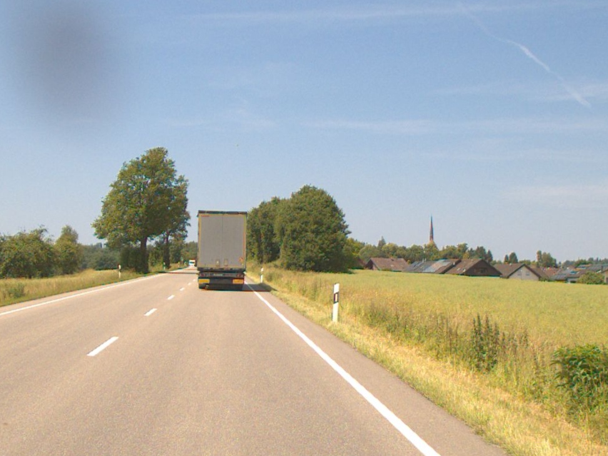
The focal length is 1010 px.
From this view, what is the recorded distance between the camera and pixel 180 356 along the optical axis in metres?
16.3

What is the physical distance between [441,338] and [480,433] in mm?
11438

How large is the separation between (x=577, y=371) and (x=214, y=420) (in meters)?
4.88

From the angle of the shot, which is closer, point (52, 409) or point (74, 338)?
point (52, 409)

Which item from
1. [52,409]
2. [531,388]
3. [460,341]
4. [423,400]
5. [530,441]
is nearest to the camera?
[530,441]

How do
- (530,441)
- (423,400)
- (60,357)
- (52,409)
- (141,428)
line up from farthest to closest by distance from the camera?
(60,357) > (423,400) > (52,409) > (141,428) > (530,441)

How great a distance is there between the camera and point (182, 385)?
41.0 feet

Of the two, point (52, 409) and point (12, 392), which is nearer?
point (52, 409)

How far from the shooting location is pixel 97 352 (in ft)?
54.4

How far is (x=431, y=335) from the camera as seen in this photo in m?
22.5

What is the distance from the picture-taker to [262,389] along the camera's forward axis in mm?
12313

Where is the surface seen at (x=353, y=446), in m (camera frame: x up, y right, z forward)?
(-1.75, 0.42, 8.45)

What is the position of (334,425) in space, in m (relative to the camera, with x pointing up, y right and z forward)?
(-1.81, 0.30, 9.69)

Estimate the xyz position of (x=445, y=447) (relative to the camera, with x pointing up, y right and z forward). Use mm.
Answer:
(-1763, 1184, 8522)

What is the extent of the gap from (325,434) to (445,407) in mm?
2291

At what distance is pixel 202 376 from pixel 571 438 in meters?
5.44

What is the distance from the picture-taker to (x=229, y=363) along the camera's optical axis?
15.2 metres

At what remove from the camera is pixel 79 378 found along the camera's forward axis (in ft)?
42.4

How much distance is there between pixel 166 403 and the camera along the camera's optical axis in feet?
35.3

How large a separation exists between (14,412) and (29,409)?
1.03ft

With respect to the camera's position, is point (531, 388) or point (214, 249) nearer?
point (531, 388)

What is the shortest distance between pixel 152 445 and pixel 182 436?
382mm

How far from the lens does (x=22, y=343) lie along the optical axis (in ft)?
59.3
